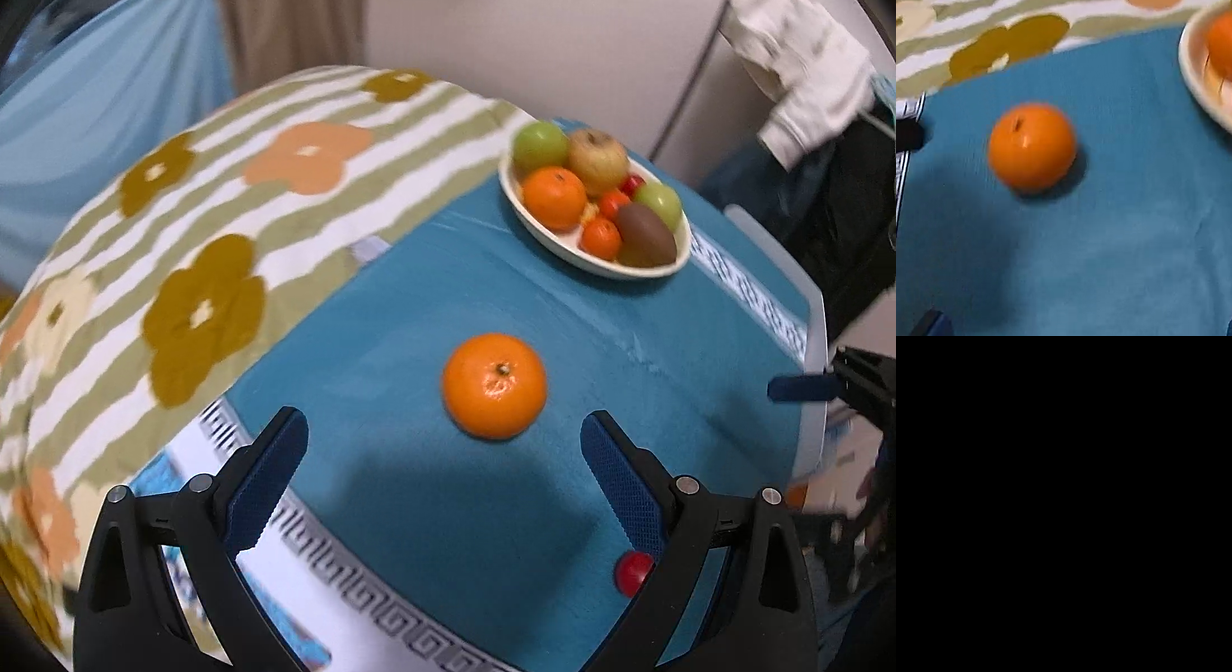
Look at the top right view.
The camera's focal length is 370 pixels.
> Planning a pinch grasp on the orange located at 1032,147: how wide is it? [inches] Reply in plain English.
The real-world width of the orange located at 1032,147 is close to 2.3 inches.
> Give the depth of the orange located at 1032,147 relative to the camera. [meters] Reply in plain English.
The orange located at 1032,147 has a depth from the camera of 0.222 meters.
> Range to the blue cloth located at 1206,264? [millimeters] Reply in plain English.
The camera is separated from the blue cloth located at 1206,264 by 210 millimeters.
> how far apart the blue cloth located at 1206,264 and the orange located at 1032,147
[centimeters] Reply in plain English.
The straight-line distance between the blue cloth located at 1206,264 and the orange located at 1032,147 is 12.7 centimeters.
